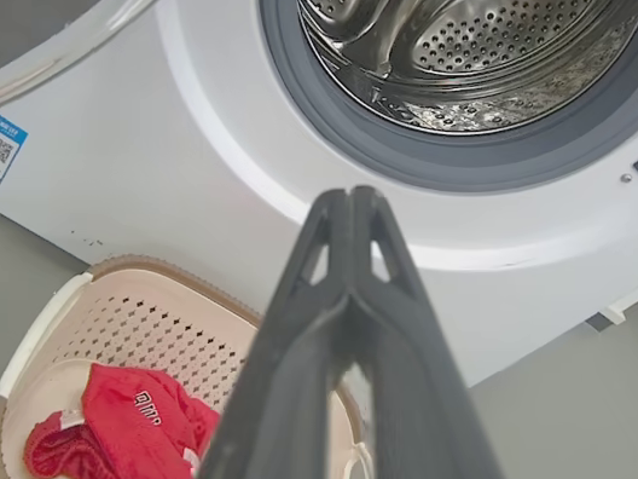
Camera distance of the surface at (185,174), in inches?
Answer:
21.6 inches
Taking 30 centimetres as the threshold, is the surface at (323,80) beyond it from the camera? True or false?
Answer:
true
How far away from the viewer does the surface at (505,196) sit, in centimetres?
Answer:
53.5 centimetres
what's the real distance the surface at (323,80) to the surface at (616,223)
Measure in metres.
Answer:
0.297 metres
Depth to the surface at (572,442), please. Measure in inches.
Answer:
42.0 inches
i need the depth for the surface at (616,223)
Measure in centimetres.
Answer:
52.7 centimetres
